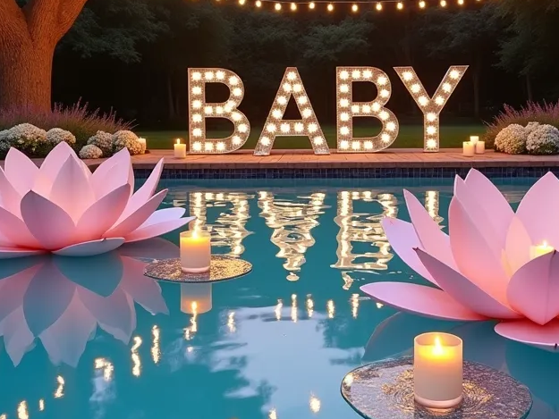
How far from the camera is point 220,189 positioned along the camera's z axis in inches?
363

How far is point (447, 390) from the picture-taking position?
228cm

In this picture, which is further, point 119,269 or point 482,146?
point 482,146

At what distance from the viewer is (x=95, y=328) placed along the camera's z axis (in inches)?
138

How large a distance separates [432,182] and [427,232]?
6745mm

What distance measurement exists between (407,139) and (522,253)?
15556mm

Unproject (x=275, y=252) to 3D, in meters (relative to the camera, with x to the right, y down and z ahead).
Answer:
(-0.02, 0.31, 5.14)

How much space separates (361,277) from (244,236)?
1.68m

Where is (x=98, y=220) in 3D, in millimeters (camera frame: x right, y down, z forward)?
(-1151, 63, 4515)

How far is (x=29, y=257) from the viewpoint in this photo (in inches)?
193

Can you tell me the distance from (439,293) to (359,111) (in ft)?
27.8

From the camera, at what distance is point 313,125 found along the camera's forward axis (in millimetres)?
11298

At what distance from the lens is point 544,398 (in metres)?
2.49

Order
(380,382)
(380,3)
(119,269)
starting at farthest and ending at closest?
(380,3) > (119,269) > (380,382)

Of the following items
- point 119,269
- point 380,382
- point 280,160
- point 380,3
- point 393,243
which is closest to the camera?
point 380,382

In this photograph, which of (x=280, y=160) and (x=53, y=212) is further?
(x=280, y=160)

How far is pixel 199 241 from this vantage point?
4410 mm

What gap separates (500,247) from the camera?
2.97 metres

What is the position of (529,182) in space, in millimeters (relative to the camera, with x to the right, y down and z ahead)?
(3534, -375, 9557)

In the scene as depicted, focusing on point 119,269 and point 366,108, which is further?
point 366,108

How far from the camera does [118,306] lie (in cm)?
383

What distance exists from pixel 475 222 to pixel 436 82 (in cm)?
3188

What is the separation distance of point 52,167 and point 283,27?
2694 cm
